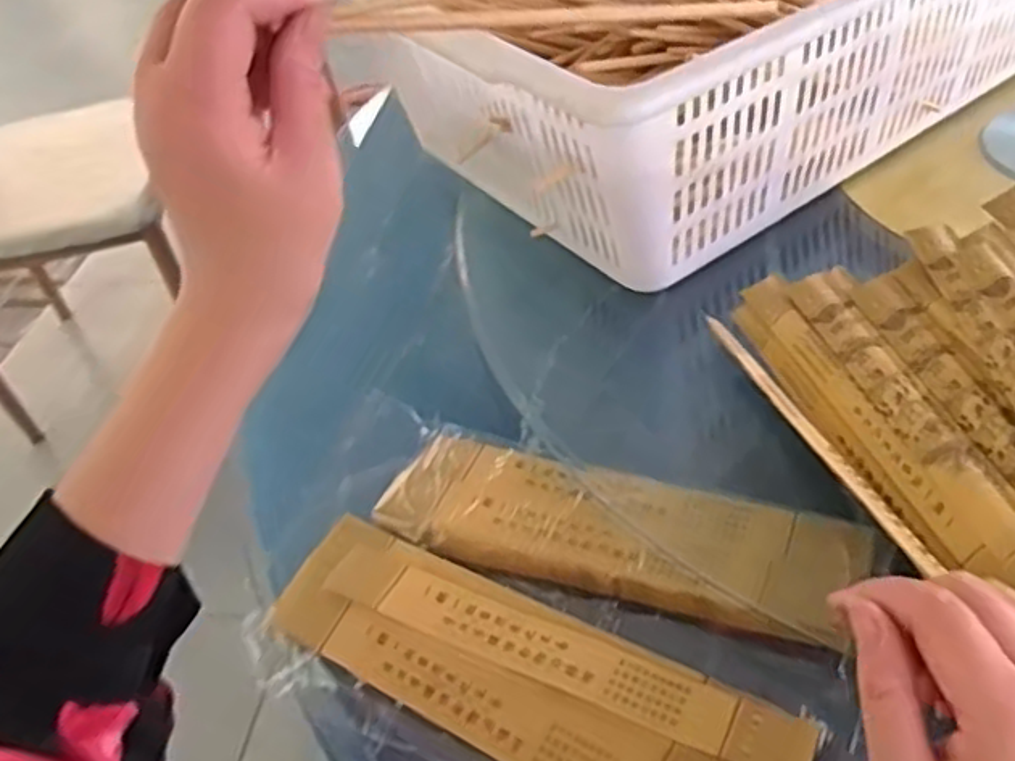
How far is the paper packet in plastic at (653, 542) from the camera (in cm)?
50.8
